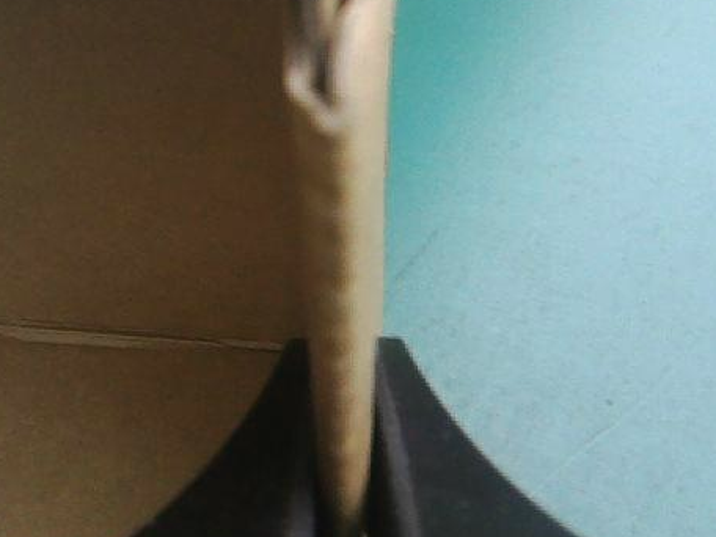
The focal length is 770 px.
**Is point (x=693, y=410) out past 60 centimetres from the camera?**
nope

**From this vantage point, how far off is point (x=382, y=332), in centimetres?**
Looks like 27.0 centimetres.

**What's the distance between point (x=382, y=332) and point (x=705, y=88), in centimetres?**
About 17.8 centimetres.

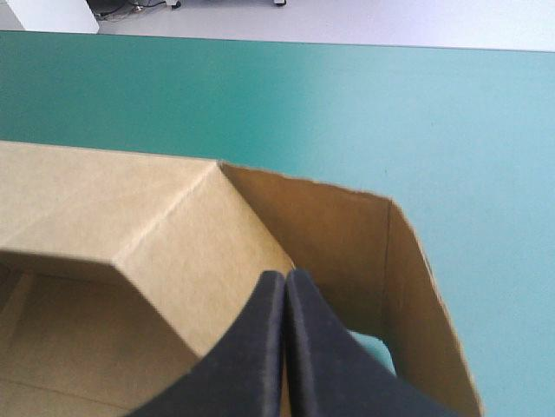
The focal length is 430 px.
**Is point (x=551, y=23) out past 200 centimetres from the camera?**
nope

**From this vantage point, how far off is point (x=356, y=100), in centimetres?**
Looks like 54.0 centimetres.

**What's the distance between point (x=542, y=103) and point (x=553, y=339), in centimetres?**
About 28.6 centimetres.

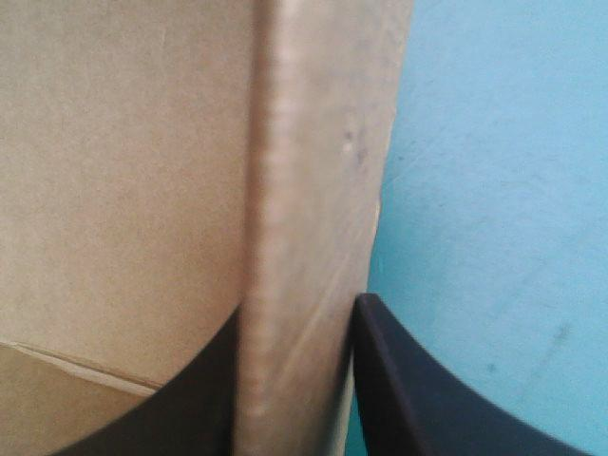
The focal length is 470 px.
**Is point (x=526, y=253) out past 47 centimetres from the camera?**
nope

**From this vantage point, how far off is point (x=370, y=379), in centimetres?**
Looks like 9.9 centimetres.

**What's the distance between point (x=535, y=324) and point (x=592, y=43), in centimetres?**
About 13.5 centimetres.

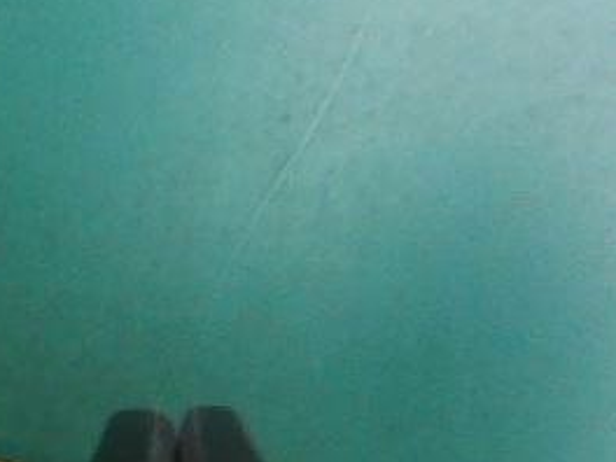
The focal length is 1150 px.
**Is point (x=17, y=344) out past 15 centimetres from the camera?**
yep

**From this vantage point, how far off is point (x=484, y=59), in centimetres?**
Looks like 25.0 centimetres.

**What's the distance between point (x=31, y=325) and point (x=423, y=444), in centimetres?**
About 9.3 centimetres.

